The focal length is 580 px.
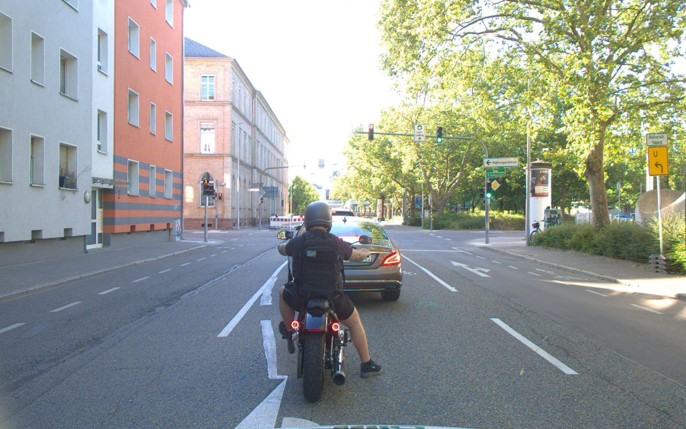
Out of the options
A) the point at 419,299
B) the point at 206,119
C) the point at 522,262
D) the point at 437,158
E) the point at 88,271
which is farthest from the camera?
the point at 437,158

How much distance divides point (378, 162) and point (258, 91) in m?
17.7

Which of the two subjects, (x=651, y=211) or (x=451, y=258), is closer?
(x=651, y=211)

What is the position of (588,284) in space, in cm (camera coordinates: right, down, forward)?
(552, 161, 1328)

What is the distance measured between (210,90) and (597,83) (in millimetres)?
41053

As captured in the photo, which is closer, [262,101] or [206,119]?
[206,119]

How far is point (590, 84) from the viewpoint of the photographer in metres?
17.7

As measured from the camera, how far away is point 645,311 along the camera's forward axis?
9.47 m

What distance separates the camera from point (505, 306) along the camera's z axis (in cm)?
971

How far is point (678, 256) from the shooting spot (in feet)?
47.9

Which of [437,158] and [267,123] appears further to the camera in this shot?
[267,123]

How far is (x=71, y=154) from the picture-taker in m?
18.7

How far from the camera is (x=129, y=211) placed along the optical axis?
918 inches

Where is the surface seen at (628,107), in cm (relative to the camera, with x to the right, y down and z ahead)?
(1008, -358, 2081)

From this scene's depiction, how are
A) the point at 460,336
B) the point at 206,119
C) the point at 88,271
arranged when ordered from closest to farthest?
the point at 460,336 < the point at 88,271 < the point at 206,119

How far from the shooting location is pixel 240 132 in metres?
53.7

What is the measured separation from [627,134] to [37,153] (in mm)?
19982

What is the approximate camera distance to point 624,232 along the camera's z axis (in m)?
18.1

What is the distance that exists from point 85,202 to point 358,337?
16.4m

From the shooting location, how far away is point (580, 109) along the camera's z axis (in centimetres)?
2089

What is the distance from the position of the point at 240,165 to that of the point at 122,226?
102 feet

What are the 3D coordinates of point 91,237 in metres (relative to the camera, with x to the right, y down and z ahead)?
(-9.30, 0.90, 20.83)

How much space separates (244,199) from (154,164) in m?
28.8
